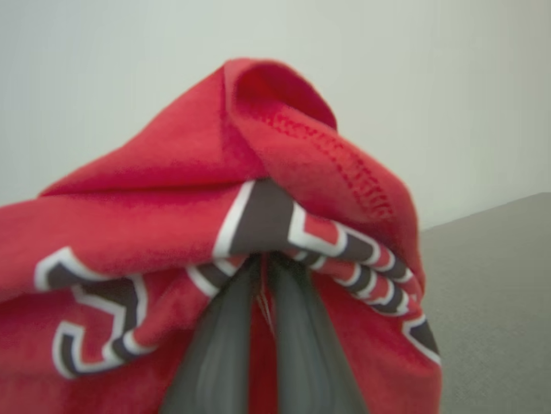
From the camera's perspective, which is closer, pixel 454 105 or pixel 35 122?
pixel 35 122

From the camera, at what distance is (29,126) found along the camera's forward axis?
19.29 inches

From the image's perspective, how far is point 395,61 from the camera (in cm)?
60.8

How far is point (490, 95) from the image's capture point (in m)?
0.691

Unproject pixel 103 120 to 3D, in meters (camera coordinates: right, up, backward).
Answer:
(-0.340, 0.172, -0.529)

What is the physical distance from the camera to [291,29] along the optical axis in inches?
22.01

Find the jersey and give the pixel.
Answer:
(158, 229)

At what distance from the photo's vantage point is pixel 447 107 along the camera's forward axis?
66.0cm

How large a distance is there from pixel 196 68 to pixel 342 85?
0.300 m

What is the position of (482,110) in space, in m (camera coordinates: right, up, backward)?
(0.487, 0.228, -0.693)

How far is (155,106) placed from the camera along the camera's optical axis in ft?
1.803

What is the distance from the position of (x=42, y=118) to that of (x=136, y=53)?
0.219 metres

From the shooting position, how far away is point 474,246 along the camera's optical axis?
1.756 feet

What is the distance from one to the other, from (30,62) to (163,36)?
9.78 inches

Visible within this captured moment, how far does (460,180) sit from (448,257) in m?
0.285

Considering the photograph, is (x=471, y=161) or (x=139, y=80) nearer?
(x=139, y=80)

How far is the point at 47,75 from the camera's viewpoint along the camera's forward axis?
0.481 metres
